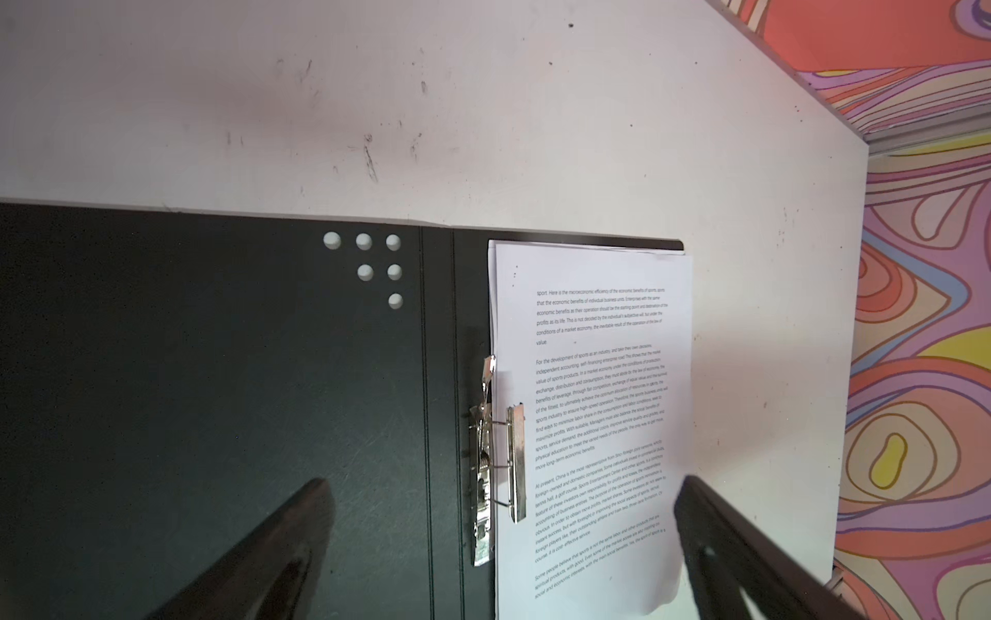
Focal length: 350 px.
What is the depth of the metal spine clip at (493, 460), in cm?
21.5
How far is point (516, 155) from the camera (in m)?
0.228
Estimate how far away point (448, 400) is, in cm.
21.0
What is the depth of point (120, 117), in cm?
13.4
